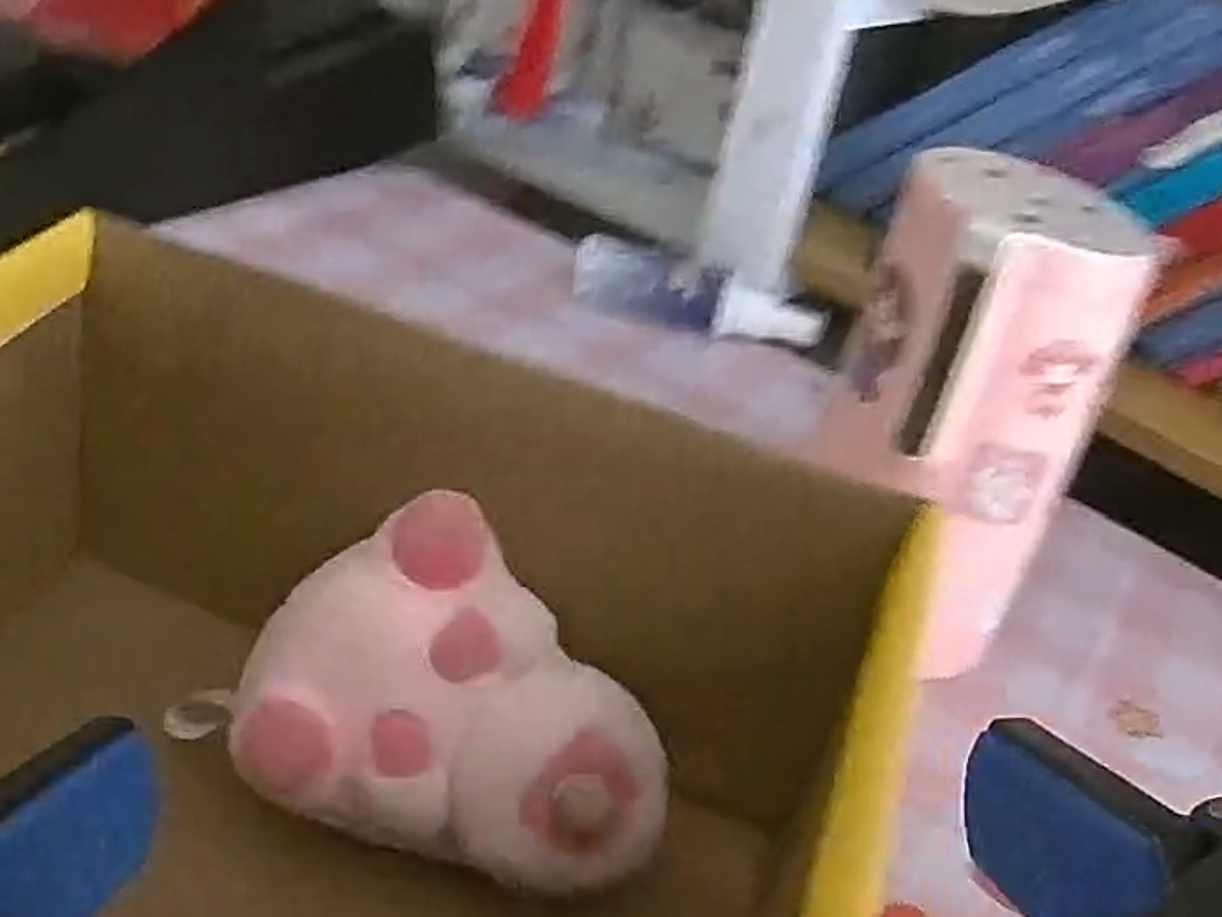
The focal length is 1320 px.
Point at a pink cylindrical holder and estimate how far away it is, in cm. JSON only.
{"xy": [1007, 376], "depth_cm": 37.1}
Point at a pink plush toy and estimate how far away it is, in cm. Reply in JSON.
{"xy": [461, 711], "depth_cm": 29.5}
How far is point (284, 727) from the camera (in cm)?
29.1
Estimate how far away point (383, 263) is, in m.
0.625
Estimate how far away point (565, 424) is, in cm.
32.2
